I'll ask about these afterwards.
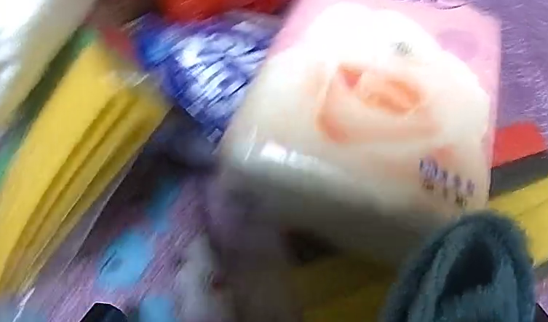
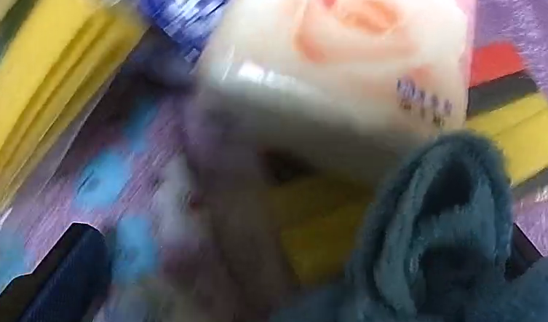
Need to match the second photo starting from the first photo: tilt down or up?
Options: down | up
down
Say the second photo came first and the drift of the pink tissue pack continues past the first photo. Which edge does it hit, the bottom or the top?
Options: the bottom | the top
the bottom
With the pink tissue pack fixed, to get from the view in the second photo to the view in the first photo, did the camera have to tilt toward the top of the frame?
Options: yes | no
yes
